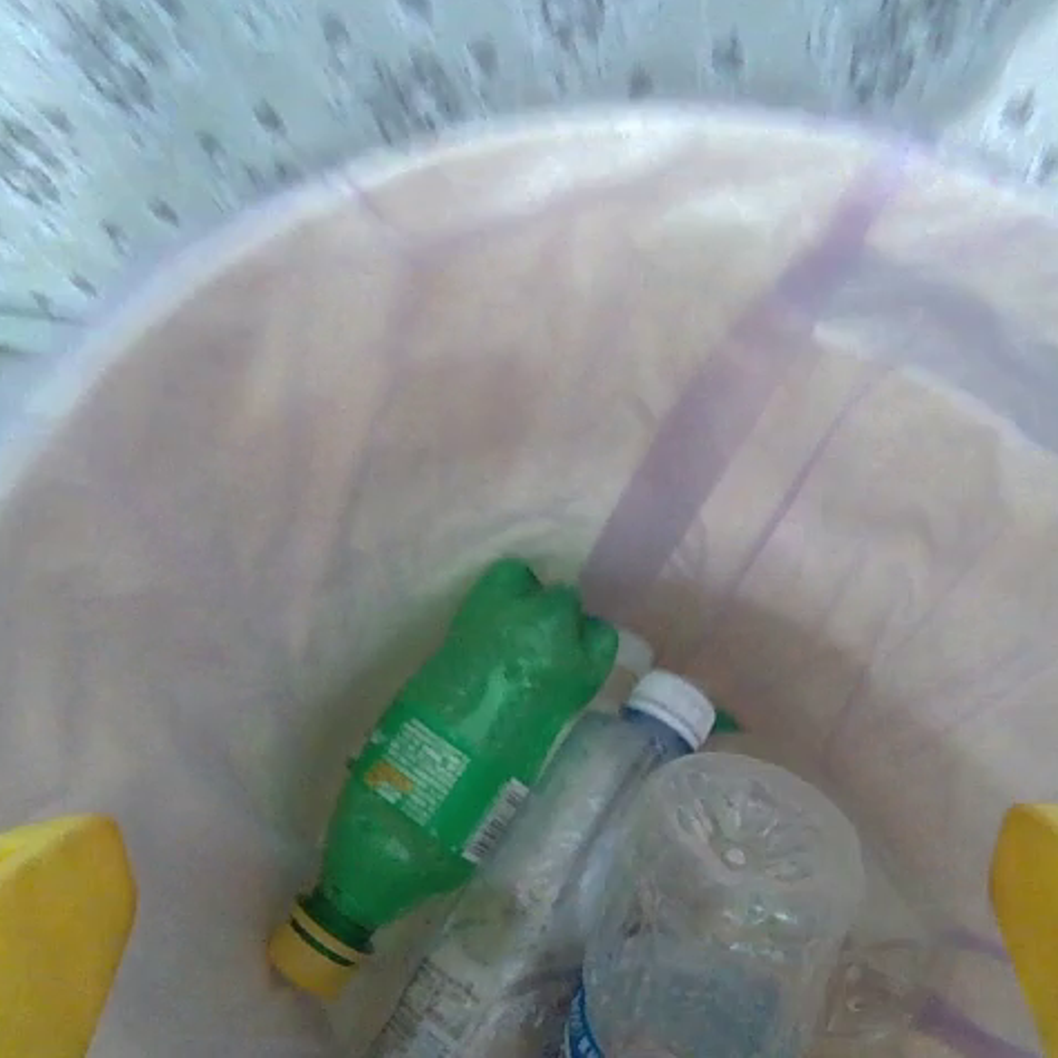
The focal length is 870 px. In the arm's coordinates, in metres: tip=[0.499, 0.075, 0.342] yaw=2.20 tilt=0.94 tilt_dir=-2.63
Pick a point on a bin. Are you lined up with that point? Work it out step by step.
Bin: at (896, 445)
Where the gripper would land, going straight down: (464, 940)
Offset right in the picture ≈ 0.104 m
Offset up in the picture ≈ 0.115 m
Picture right, in the arm's axes = (cos(yaw), sin(yaw)) = (cos(2.20), sin(2.20)) = (-0.589, 0.808)
Picture up, in the arm's axes = (-sin(yaw), cos(yaw)) = (-0.808, -0.589)
Move = offset right × picture right + offset up × picture up = 0.104 × (-0.589, 0.808) + 0.115 × (-0.808, -0.589) = (-0.154, 0.016) m
Target = tip + move = (0.499, 0.075) + (-0.154, 0.016) = (0.345, 0.091) m
Length of the move = √((-0.154)² + 0.016²) = 0.155 m
Lined up (within 0.02 m)? 0.155 ≥ 0.02, so no
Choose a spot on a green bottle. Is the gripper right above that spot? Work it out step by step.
Green bottle: at (449, 762)
Where the gripper would land, going straight down: (464, 940)
Offset right in the picture ≈ -0.008 m
Offset up in the picture ≈ 0.055 m
Picture right, in the arm's axes = (cos(yaw), sin(yaw)) = (cos(2.20), sin(2.20)) = (-0.589, 0.808)
Picture up, in the arm's axes = (-sin(yaw), cos(yaw)) = (-0.808, -0.589)
Move = offset right × picture right + offset up × picture up = -0.008 × (-0.589, 0.808) + 0.055 × (-0.808, -0.589) = (-0.040, -0.039) m
Target = tip + move = (0.499, 0.075) + (-0.040, -0.039) = (0.459, 0.036) m
Length of the move = √((-0.040)² + (-0.039)²) = 0.056 m
Lined up (within 0.02 m)? 0.056 ≥ 0.02, so no
